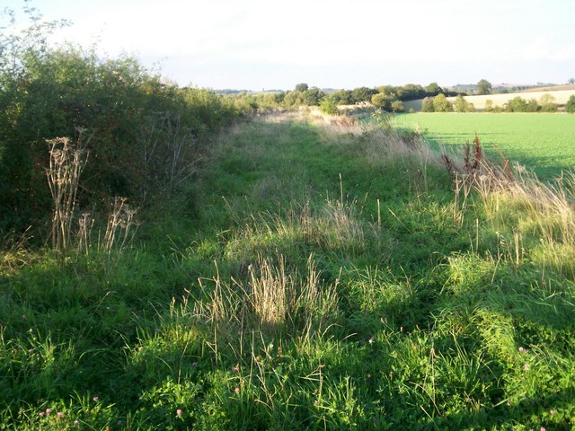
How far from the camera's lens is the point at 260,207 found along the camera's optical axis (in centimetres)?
852

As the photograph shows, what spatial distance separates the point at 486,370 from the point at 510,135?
27247 mm

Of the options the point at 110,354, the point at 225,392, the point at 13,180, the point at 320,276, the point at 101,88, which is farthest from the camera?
the point at 101,88

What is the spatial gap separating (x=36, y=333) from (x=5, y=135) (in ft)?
11.7

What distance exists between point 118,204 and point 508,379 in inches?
239

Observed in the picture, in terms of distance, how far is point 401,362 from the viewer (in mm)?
3588

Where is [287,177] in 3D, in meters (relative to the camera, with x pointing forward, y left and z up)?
(11.45, -0.01, 0.99)

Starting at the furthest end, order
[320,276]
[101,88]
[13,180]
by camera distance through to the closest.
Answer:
[101,88]
[13,180]
[320,276]

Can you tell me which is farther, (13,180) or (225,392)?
(13,180)

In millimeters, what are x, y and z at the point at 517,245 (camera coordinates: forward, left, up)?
(4926, -2564, -336)

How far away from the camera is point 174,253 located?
6.45 m

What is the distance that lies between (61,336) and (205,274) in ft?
5.89

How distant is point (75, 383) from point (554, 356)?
12.5 ft

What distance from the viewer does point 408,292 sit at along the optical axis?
4730 mm

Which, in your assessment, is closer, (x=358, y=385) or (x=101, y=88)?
(x=358, y=385)

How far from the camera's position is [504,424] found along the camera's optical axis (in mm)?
3021

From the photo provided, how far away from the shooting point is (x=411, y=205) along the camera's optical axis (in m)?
8.05

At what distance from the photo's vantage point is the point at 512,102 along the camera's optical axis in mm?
58594

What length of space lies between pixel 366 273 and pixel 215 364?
2.28 meters

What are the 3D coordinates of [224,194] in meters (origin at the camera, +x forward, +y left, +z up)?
(10.27, 1.47, 0.49)

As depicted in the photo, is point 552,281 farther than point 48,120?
No

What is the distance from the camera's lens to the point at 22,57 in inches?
281

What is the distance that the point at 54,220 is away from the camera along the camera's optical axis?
5270mm
